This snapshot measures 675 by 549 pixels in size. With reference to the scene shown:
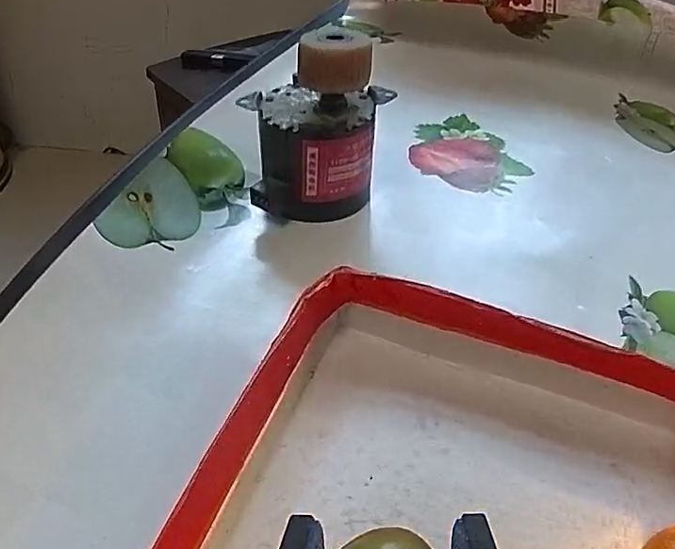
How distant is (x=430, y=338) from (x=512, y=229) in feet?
0.336

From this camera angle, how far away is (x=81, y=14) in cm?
146.2

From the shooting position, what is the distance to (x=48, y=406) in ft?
0.659

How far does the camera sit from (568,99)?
1.395ft

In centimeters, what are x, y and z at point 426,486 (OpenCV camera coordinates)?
(3.0, 7.1, 18.6)

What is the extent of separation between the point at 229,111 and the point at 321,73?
9.9 centimetres

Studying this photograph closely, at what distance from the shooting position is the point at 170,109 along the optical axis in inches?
44.44

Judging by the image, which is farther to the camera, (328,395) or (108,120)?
(108,120)

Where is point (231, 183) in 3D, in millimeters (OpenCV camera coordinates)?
(-57, -50, 307)

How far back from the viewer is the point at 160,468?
0.628 ft

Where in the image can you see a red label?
(318, 156)

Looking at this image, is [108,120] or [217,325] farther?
[108,120]

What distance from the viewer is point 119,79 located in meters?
1.597

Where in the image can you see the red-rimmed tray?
[207,481]

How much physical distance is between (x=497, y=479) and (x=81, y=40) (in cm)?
175.7

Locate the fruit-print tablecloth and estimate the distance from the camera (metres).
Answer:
[603,236], 0.295 metres

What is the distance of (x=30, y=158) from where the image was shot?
182.7cm

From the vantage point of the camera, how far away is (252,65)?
0.397m

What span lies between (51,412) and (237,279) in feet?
0.334

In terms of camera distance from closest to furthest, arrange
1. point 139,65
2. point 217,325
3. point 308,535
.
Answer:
point 308,535, point 217,325, point 139,65
